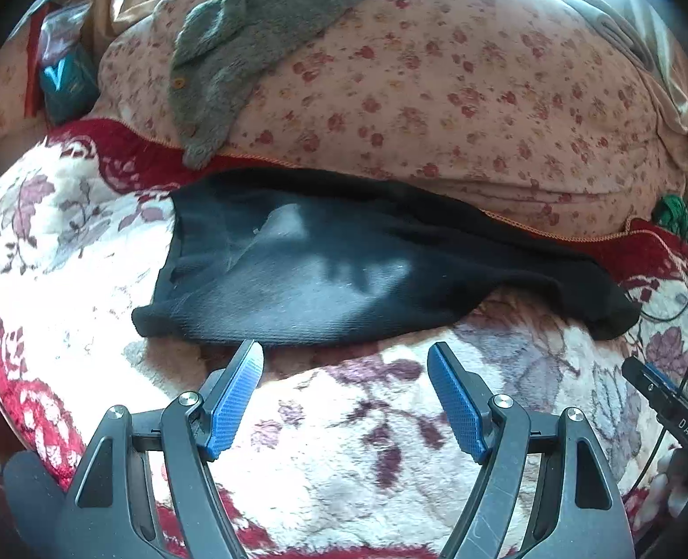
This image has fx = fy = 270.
The point at (354, 454) and the point at (230, 134): which is further from the camera? Reply in plain English.
The point at (230, 134), it's more distant.
how far away is the point at (543, 105) from the camera in this shot
Give it in centimetres. Round it. Reply in plain English.
That's 32 cm.
Check if the point at (277, 333) is closer to camera than the point at (416, 123).
Yes
Looking at this photo, what's the depth of the point at (142, 317) in centimetres? Round it. Reply in plain English.
Depth: 15 cm.
what is distance of the point at (294, 108) to the camera
Give it in centimetres. Round it. Reply in plain English.
36 cm from the camera.
Can you measure the point at (354, 454) to the point at (543, 105) in centimetres? Round it. Reply in plain English.
About 58 cm apart.
